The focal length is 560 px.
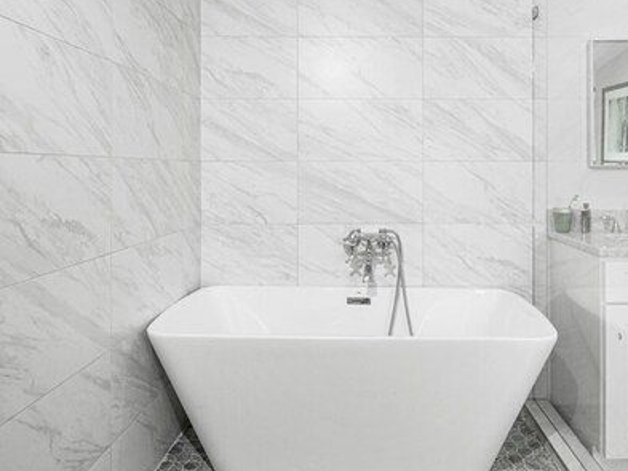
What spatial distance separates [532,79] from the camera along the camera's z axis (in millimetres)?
2615

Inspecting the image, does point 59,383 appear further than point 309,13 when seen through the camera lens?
No

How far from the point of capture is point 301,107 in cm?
275

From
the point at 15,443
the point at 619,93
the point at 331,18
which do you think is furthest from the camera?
the point at 331,18

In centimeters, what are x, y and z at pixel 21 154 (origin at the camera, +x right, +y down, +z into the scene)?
(-72, -21, 148)

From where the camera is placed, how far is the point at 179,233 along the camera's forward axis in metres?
2.57

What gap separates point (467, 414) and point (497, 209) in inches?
44.6

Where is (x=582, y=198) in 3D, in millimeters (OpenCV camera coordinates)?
(1050, -142, 2071)

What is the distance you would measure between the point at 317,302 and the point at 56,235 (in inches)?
52.7

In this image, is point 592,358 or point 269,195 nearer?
point 592,358

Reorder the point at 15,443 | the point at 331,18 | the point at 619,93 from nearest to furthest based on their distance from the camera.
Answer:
the point at 15,443, the point at 619,93, the point at 331,18

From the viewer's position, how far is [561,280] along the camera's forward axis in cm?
235

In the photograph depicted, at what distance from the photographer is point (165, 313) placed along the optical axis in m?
2.19

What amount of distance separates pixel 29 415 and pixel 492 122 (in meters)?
2.19

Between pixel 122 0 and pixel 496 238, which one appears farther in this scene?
pixel 496 238

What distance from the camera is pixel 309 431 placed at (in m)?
2.04

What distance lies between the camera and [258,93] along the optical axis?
9.10 ft

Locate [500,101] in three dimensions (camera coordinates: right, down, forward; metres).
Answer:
(0.92, -0.66, 2.63)

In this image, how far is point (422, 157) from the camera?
8.85 feet

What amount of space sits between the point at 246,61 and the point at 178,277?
3.57ft

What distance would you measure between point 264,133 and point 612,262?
170cm

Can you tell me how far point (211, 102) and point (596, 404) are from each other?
2.16m

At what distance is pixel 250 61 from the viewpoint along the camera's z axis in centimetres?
276
